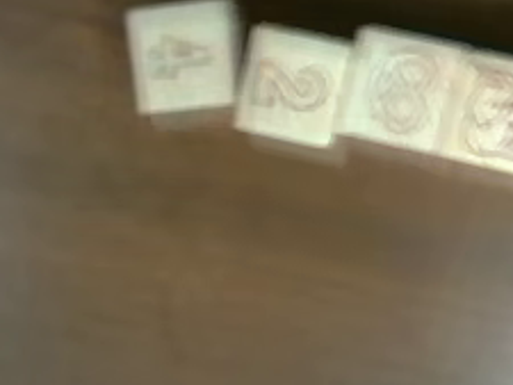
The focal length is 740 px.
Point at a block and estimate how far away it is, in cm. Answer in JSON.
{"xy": [181, 33], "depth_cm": 21.5}
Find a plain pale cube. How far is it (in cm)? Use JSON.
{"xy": [409, 64], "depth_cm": 20.8}
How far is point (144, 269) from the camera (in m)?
0.27
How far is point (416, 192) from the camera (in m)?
0.25
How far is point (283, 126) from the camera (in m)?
0.22
